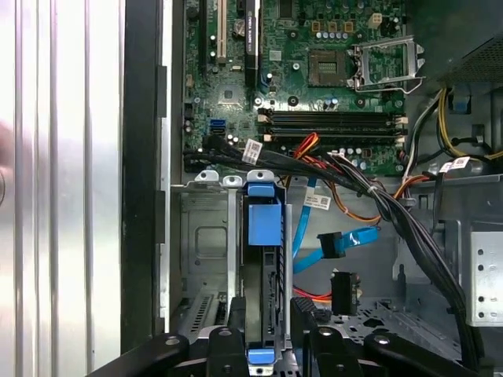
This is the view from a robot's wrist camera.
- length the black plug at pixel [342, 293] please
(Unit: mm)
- 24 millimeters
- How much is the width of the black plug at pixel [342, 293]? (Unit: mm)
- 17 millimeters
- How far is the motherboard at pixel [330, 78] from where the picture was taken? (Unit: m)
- 0.344 meters
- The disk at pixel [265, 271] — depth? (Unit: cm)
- 20.4 centimeters
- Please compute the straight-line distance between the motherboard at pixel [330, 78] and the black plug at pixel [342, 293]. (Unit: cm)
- 24.8 centimeters
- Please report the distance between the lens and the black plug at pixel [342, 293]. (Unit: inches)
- 7.2 inches
